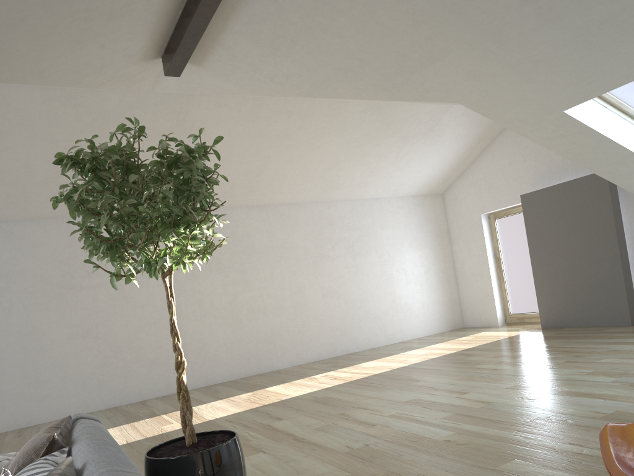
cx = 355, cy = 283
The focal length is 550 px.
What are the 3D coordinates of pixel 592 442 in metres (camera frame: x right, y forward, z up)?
(1.42, 3.29, -0.95)

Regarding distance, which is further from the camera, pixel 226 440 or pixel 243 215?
pixel 243 215

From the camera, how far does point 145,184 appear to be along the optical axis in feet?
8.54

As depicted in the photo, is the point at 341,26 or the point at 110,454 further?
the point at 341,26

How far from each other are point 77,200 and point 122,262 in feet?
1.09

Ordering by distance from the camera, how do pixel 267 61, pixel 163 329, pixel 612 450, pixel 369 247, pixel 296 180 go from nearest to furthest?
pixel 612 450, pixel 267 61, pixel 163 329, pixel 296 180, pixel 369 247

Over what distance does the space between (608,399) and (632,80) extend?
2.64m

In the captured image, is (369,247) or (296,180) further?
(369,247)

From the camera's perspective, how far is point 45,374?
7478 millimetres

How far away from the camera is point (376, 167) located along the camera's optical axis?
9.42 metres

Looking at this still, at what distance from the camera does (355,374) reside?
24.1 ft

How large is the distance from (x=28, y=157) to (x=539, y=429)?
6.31 m

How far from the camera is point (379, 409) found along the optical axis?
5.08m

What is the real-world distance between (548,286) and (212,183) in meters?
7.47

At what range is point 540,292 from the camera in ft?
29.7

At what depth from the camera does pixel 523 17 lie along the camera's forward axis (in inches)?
161

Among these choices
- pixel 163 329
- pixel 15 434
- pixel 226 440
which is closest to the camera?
pixel 226 440

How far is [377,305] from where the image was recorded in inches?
404

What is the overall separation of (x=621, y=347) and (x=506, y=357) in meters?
1.29

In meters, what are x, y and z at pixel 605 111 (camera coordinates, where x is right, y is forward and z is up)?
(2.53, 5.54, 1.73)

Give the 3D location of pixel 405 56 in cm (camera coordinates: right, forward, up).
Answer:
(44, 479, 198)

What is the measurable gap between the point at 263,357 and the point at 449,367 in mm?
3554

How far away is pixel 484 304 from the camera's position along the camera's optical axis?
10.7 meters
